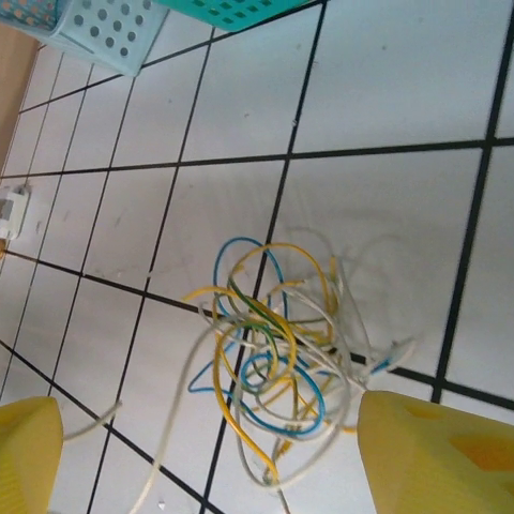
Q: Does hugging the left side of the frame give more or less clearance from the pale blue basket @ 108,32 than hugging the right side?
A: less
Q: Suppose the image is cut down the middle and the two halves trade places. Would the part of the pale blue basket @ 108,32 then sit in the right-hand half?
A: yes
